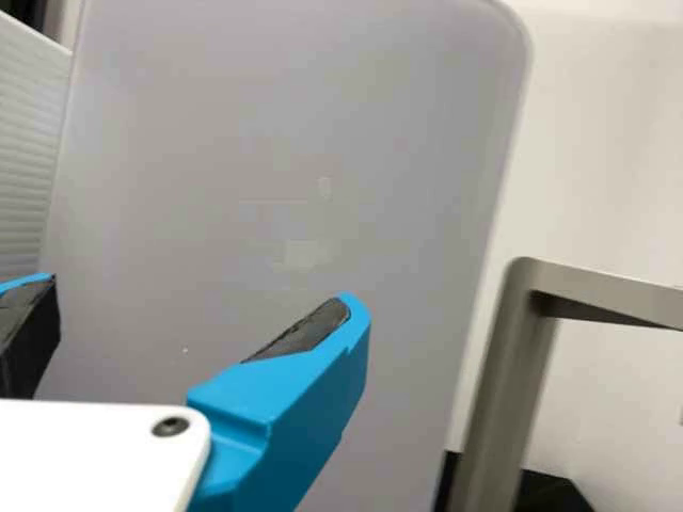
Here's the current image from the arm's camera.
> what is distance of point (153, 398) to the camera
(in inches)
12.1 inches.
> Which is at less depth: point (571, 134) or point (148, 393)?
Point (148, 393).
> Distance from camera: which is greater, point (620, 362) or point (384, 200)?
Point (620, 362).
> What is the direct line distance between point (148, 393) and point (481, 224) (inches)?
9.1 inches.
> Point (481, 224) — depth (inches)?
11.1 inches.
